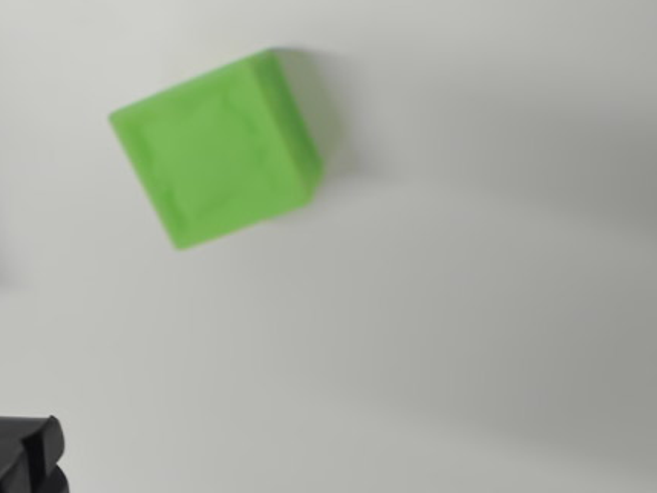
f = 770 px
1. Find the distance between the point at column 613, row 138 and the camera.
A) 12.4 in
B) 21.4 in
A
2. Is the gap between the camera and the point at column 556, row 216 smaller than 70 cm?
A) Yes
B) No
A
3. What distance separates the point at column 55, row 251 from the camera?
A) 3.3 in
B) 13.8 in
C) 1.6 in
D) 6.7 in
B
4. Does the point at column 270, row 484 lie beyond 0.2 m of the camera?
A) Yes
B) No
A
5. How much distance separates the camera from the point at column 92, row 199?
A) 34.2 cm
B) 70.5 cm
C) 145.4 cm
A
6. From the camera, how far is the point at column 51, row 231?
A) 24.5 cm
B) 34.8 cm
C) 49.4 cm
B
